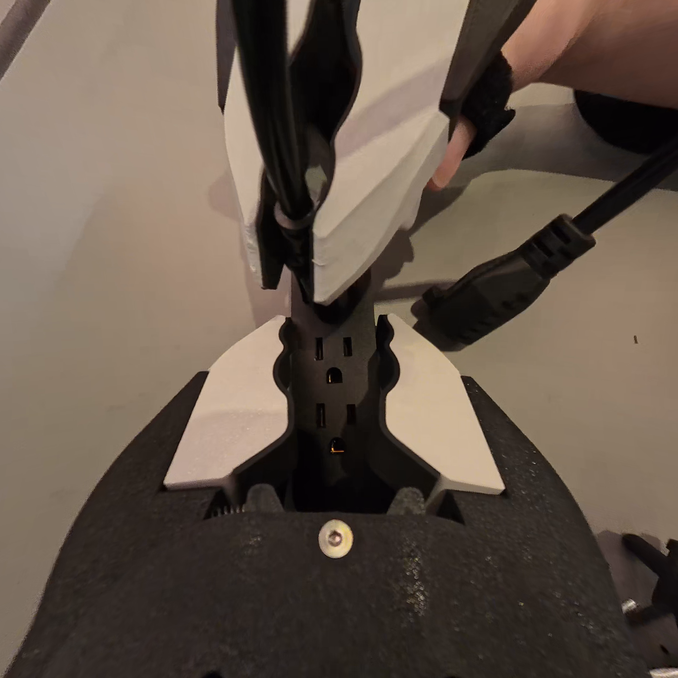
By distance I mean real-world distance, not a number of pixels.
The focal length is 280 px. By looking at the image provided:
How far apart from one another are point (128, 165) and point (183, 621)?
0.23 metres

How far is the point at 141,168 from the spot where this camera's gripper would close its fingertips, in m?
0.16

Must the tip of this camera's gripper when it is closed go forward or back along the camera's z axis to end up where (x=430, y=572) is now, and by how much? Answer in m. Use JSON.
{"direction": "back", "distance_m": 0.098}

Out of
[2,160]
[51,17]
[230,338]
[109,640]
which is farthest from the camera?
[51,17]

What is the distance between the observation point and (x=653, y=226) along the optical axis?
6.78 inches

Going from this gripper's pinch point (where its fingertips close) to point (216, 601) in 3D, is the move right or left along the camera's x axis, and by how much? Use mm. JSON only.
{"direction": "left", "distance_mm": 17}

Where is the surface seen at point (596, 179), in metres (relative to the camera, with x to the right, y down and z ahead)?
(0.163, -0.101, 0.180)

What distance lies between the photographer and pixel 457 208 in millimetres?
173

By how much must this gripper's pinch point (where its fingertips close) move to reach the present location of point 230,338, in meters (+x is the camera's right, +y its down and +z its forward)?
(-0.057, 0.008, 0.008)

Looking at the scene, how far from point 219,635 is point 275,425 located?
4.0 cm

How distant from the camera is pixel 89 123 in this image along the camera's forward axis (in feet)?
0.60

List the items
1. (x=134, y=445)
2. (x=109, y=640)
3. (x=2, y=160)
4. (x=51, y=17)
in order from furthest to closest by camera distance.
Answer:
(x=51, y=17)
(x=2, y=160)
(x=134, y=445)
(x=109, y=640)

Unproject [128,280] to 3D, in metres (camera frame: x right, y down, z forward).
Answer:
(-0.118, -0.033, 0.159)

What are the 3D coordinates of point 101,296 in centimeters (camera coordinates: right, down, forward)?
(-13.0, -2.4, 15.6)

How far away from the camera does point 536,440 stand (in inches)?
5.59

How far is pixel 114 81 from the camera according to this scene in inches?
7.53

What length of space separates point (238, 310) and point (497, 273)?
126mm

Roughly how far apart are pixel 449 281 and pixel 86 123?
0.818ft

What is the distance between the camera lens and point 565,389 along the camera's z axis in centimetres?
14.8

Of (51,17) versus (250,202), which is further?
(51,17)

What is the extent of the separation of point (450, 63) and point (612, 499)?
0.618 ft

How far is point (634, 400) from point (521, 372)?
0.191 ft

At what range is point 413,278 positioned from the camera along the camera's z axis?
0.531 ft

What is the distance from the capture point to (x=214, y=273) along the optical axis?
0.16 metres

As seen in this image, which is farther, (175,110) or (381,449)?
(175,110)

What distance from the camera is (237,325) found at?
0.505 feet

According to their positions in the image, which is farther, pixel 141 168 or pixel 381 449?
pixel 141 168
